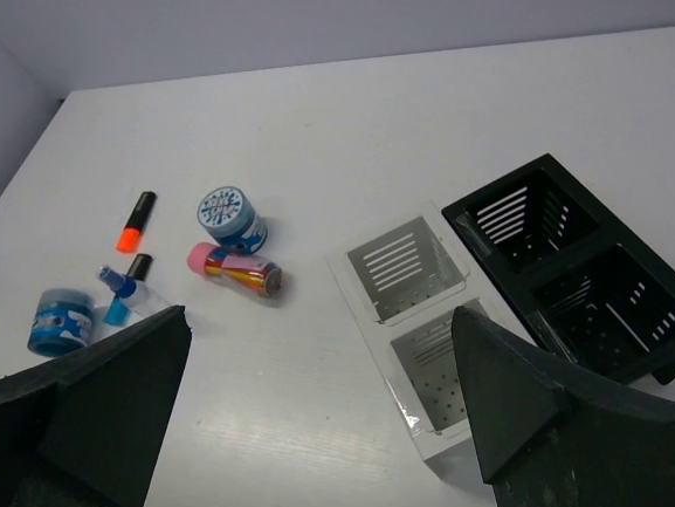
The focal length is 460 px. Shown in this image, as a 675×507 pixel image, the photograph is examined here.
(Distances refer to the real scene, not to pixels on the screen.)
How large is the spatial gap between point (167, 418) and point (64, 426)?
5.2 cm

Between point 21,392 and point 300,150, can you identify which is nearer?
point 21,392

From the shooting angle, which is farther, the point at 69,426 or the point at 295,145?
the point at 295,145

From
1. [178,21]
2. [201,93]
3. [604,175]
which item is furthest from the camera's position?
[201,93]

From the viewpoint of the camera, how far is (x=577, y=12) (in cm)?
60.8

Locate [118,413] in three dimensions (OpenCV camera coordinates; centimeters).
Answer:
(-4.9, 3.6, 10.2)

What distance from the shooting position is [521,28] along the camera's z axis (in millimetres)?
643

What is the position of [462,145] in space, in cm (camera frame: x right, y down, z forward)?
(16.1, -13.8, 59.1)

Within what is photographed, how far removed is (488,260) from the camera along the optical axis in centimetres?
35.8

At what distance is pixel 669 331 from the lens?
0.327 meters

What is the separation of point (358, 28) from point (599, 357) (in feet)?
1.836

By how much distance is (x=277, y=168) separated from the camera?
2.172 feet

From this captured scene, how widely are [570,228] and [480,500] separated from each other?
24.5cm

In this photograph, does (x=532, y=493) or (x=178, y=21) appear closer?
(x=532, y=493)

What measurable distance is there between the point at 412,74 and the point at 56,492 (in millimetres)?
701

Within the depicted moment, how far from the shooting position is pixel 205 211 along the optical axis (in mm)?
558

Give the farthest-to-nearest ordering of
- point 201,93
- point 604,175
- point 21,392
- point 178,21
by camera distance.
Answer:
point 201,93 → point 178,21 → point 604,175 → point 21,392

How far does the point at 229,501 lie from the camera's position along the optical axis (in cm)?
44.2

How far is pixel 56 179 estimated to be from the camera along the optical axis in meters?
0.796

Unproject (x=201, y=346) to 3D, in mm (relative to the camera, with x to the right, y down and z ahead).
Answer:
(-161, 110, 543)

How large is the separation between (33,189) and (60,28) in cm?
29.0

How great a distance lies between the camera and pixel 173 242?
0.641 meters

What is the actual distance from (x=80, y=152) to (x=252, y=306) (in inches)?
20.14
